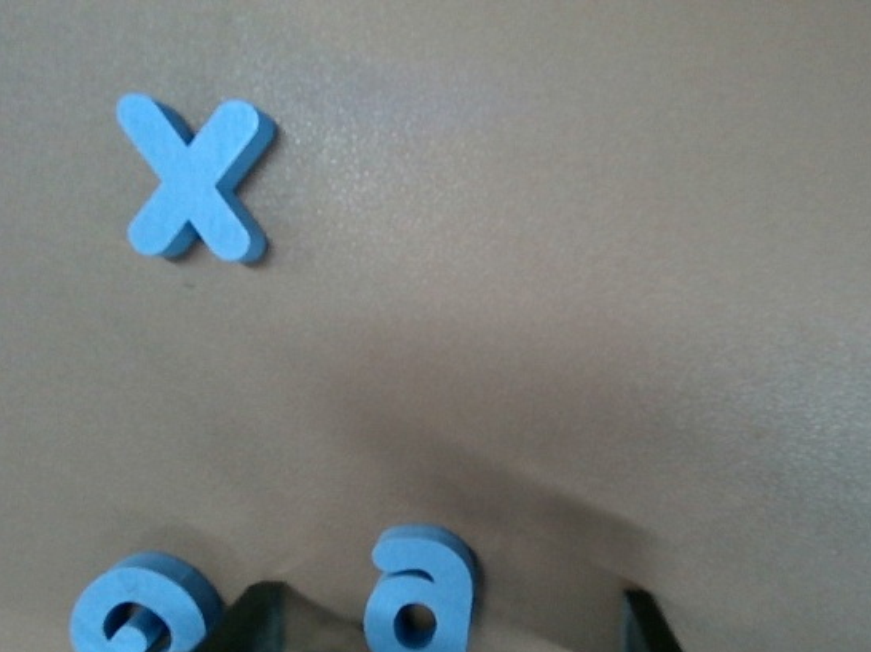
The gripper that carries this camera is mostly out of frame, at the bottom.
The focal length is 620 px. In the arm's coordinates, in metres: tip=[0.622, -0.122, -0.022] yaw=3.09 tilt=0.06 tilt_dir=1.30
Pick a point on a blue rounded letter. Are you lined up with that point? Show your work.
Blue rounded letter: pixel (137, 609)
Spot straight below the gripper: (449, 622)
Error right in the picture: about -0.074 m
Error up in the picture: about 0.013 m
Picture right, in the arm's axes = (cos(yaw), sin(yaw)) = (cos(3.09), sin(3.09)) = (-0.999, 0.052)
Picture up, in the arm's axes = (-sin(yaw), cos(yaw)) = (-0.052, -0.999)
Move = error right * picture right + error up * picture up = -0.074 * (-0.999, 0.052) + 0.013 * (-0.052, -0.999) = (0.073, -0.017) m
New position = tip + move = (0.622, -0.122) + (0.073, -0.017) = (0.695, -0.139) m
Distance to move = sqrt(0.073^2 + (-0.017)^2) = 0.075 m
Lined up (within 0.02 m)? 0.075 >= 0.02, so no
